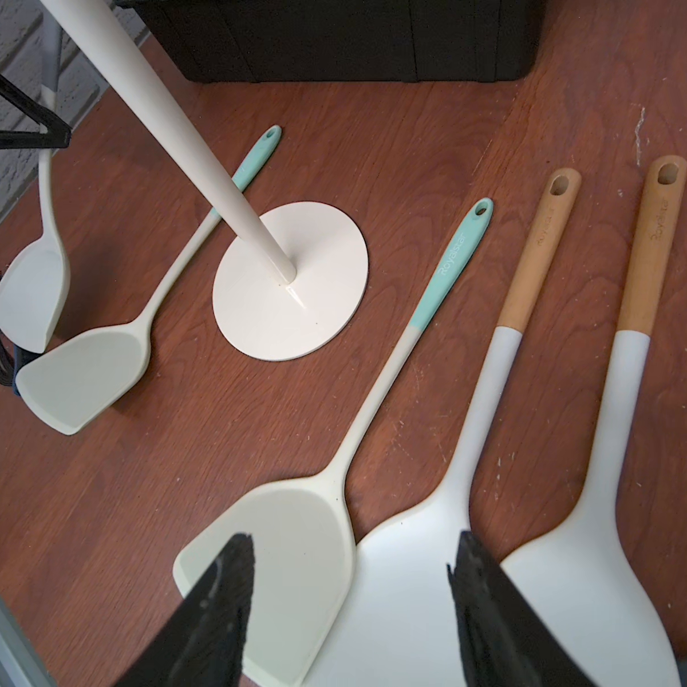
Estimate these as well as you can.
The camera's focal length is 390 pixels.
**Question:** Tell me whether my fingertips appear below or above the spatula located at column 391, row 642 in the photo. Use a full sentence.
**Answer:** In the photo, the fingertips are above the spatula located at column 391, row 642.

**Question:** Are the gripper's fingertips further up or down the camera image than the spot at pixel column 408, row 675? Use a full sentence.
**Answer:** The gripper's fingertips are further up in the camera image.

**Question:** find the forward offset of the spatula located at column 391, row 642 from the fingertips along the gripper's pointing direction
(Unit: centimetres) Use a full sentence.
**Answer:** For the fingertips to be even with the spatula located at column 391, row 642, the arm must advance 5.5 centimetres.

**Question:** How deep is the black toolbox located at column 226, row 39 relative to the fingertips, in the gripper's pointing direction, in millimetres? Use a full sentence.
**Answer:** In the gripper's forward direction, the gap from the tips to the black toolbox located at column 226, row 39 measures 394 millimetres.

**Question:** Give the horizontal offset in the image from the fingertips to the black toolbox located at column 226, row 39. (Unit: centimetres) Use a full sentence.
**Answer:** Taken left-right from the claw, the black toolbox located at column 226, row 39 is located 12.8 centimetres to the left.

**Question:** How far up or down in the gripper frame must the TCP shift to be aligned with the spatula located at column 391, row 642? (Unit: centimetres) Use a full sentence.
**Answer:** The up/down move of the end effector in its own frame that lines it up with the spatula located at column 391, row 642 is 14.3 centimetres down.

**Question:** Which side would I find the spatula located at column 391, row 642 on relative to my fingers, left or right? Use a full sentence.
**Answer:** To line up with the spatula located at column 391, row 642, the gripper must shift right.

